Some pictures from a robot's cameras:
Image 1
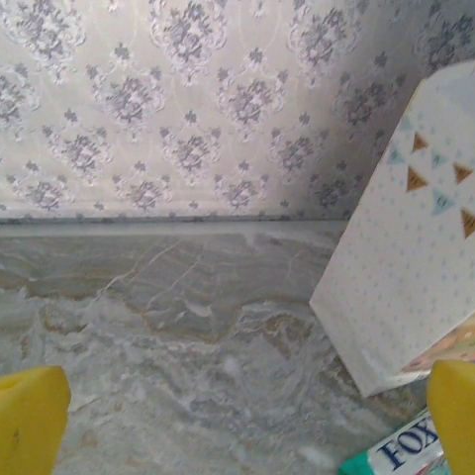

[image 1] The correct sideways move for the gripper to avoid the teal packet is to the left.
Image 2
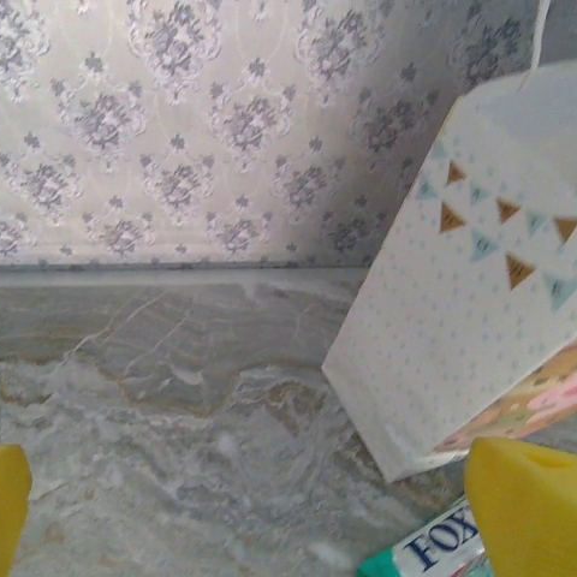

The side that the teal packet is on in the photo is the right.
